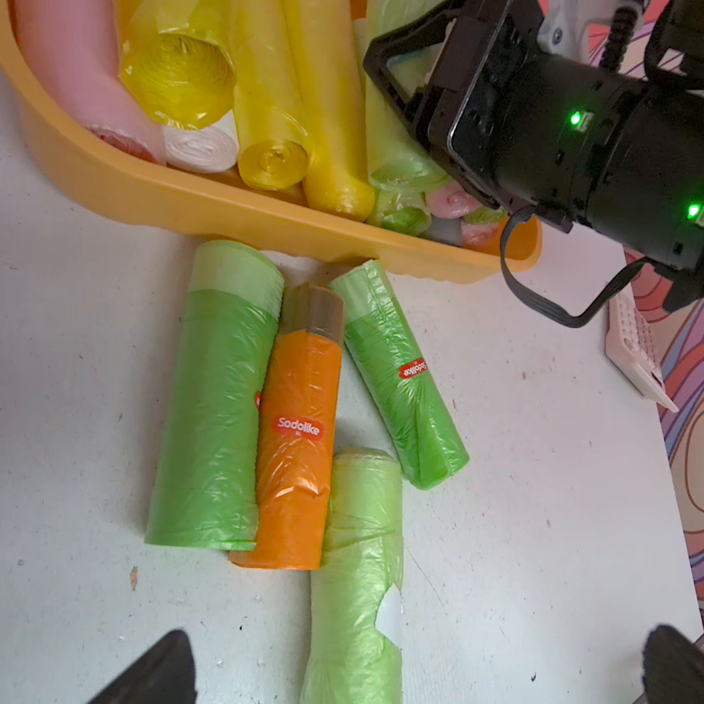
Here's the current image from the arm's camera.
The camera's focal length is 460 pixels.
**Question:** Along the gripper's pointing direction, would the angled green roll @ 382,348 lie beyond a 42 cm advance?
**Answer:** No

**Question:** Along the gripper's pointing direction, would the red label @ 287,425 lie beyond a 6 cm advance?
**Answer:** Yes

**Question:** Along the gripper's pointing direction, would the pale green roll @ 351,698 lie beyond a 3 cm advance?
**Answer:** Yes

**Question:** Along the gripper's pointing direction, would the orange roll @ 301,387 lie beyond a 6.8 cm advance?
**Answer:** Yes

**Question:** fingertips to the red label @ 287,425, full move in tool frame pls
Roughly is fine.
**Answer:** 0.07 m left, 0.03 m down, 0.14 m forward

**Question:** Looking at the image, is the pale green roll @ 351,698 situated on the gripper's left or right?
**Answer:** Left

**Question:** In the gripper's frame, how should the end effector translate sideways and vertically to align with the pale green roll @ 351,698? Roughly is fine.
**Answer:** 0.03 m left, 0.13 m down

